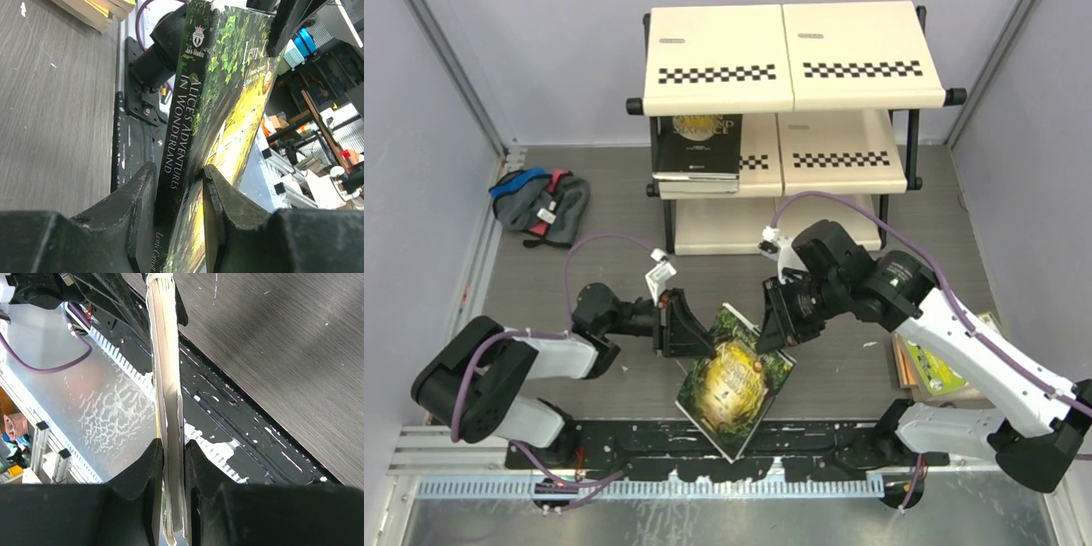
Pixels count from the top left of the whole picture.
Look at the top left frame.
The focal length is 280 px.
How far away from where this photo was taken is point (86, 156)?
325mm

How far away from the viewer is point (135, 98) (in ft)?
1.476

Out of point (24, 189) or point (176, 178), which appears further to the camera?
point (24, 189)

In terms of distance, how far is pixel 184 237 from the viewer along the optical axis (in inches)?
5.88

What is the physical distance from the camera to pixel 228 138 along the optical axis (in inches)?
6.46

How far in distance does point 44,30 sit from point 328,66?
4.815 m

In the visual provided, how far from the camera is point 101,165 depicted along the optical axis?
0.335 m

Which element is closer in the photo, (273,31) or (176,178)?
(176,178)

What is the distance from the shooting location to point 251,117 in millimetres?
202

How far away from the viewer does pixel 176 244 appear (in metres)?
0.141

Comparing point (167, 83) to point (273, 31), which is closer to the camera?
point (273, 31)

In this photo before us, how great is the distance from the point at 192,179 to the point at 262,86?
0.332 ft

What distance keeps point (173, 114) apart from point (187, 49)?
0.086 ft

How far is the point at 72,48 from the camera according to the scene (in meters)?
0.404

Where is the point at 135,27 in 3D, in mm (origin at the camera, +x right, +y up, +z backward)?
(-97, 228, -578)

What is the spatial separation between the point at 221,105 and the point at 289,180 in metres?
0.784

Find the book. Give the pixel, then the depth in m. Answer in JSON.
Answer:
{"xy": [212, 89], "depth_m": 0.114}

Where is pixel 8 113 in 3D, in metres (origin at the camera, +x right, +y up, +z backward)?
(-0.175, 0.023, -0.277)
